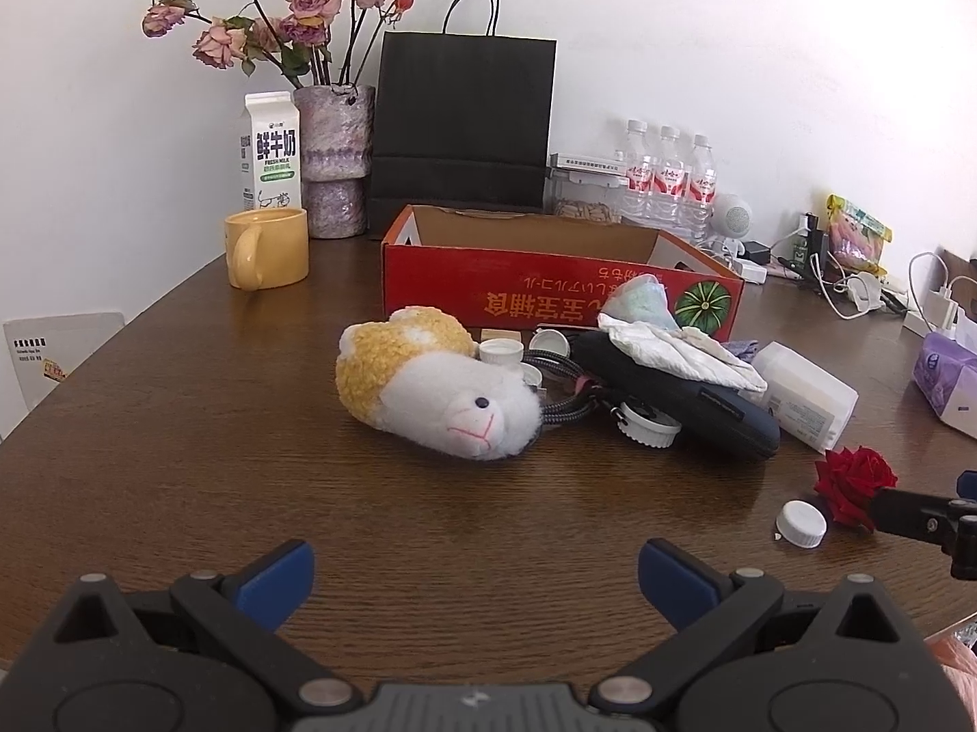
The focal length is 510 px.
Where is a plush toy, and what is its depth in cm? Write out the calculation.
Location: (409, 376)
Edges: (340, 345), (540, 416)
Apparent size = sqrt((540 - 340)**2 + (416 - 345)**2) = 212 px
Actual size ~ 11.4 cm
Distance from the camera = focal length * actual size / apparent size = 510 * 11.4 / 212 = 27.4 cm
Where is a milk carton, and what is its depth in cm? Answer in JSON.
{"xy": [269, 122], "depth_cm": 56.6}
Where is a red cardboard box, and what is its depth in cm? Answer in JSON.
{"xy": [493, 270], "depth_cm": 40.4}
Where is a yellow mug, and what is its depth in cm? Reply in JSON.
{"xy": [269, 240], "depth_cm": 47.7}
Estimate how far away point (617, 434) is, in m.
0.31
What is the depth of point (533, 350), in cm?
36.0
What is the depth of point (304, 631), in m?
0.17
